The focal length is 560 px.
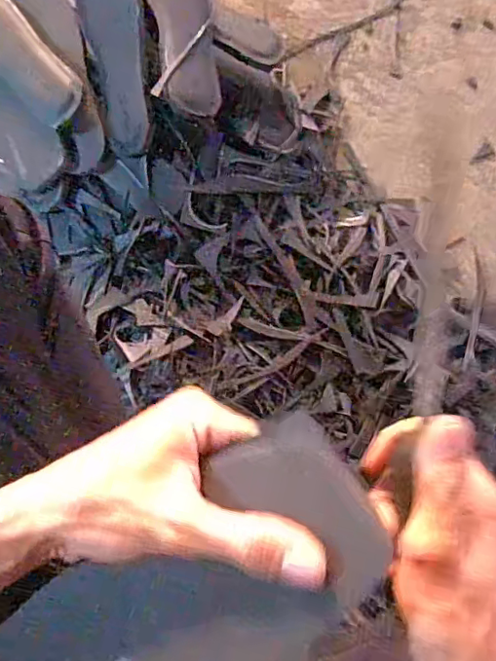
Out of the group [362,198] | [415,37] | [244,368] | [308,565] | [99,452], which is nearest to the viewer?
[308,565]

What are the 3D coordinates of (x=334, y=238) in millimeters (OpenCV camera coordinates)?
(105, -113, 698)

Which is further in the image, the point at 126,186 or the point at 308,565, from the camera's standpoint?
the point at 126,186

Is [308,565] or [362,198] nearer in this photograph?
[308,565]

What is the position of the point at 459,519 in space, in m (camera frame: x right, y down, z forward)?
(0.105, 0.095, 0.285)

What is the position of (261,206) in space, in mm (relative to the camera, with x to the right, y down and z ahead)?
(15, -151, 692)

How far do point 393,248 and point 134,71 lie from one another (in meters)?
0.362

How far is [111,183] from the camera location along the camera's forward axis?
0.659m

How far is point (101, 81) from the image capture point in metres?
0.637

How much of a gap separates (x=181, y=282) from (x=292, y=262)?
5.42 inches

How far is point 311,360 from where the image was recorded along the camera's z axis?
65.9 cm

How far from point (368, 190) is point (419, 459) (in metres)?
0.501

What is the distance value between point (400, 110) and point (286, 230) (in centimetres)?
24.3

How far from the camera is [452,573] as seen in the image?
0.915 feet

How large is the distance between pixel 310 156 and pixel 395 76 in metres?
0.184

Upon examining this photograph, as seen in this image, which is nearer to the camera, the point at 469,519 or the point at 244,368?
the point at 469,519

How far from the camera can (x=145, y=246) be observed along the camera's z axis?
2.189 feet

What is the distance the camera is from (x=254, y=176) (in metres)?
0.693

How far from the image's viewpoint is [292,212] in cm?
69.8

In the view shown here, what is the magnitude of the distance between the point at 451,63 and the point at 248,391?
53.2 cm

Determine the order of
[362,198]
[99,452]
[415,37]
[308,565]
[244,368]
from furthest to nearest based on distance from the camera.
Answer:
1. [415,37]
2. [362,198]
3. [244,368]
4. [99,452]
5. [308,565]

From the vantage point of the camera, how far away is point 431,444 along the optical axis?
29.5 cm

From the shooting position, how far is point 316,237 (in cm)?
69.6
